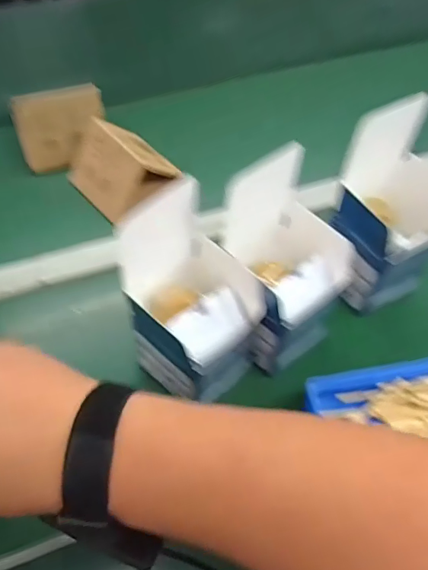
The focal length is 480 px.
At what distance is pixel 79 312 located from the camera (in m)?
0.556

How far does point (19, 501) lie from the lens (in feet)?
0.716

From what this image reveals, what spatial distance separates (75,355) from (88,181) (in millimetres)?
208

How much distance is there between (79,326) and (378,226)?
0.343 meters

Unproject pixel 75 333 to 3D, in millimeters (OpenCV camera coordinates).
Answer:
(-165, 58, 561)

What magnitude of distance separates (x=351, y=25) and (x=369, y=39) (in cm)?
5.0

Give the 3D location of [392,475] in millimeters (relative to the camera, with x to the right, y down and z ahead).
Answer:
(79, 85, 211)

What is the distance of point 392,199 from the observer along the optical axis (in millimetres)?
496

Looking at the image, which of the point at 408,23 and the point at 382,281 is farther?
the point at 408,23

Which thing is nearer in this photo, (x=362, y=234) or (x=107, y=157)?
(x=362, y=234)

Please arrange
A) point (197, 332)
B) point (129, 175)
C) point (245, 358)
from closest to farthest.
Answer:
point (197, 332) → point (245, 358) → point (129, 175)

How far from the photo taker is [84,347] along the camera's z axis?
1.843 ft

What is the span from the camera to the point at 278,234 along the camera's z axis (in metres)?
0.466

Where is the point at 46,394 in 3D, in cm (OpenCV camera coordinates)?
(-8.2, 5.4, 22.8)

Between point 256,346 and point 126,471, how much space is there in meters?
0.242

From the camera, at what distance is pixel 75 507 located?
0.706 feet

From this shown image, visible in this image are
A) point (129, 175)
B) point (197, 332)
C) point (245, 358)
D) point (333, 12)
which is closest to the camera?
point (197, 332)

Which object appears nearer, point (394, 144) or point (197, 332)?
point (197, 332)

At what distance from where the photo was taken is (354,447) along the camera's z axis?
0.719 ft

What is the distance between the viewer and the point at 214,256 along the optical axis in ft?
1.355

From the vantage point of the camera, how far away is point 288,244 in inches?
18.45

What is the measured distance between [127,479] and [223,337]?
202mm

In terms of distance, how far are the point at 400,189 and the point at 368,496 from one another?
1.156 ft
